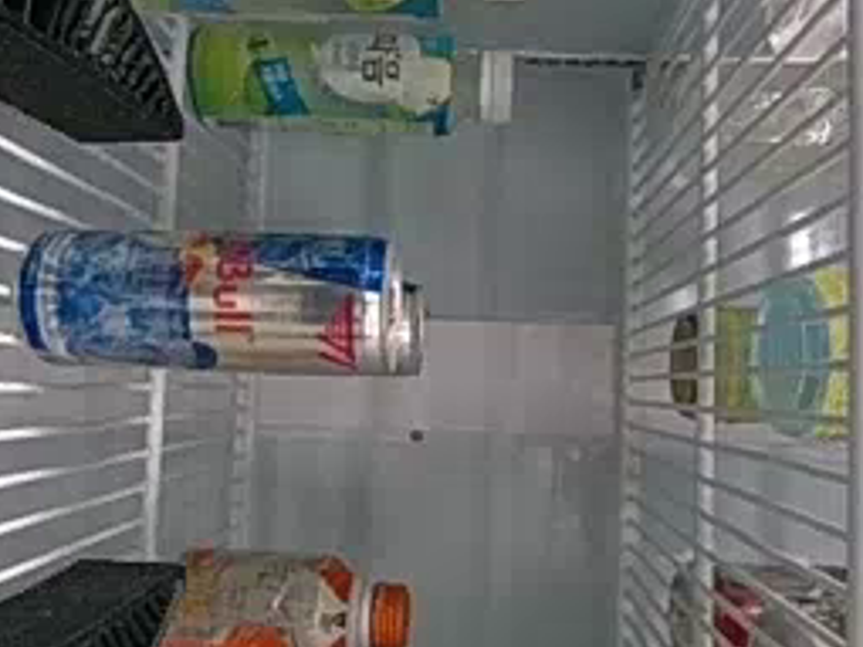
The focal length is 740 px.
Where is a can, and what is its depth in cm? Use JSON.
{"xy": [231, 303], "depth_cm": 25.4}
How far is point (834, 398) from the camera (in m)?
0.253
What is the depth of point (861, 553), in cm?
19.9
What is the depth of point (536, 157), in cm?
55.2
